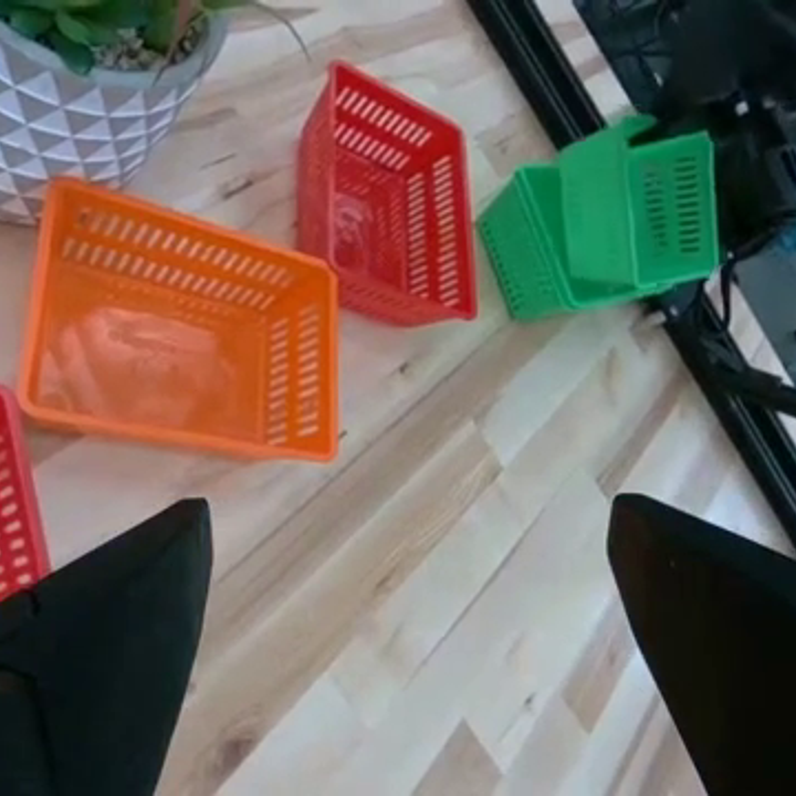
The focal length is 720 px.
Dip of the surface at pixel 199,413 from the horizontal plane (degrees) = 1 degree
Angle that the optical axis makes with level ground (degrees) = 47 degrees
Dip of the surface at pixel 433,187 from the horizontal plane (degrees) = 81 degrees
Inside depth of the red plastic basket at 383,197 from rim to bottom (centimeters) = 5.5 cm
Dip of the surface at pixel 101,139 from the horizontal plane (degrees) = 88 degrees
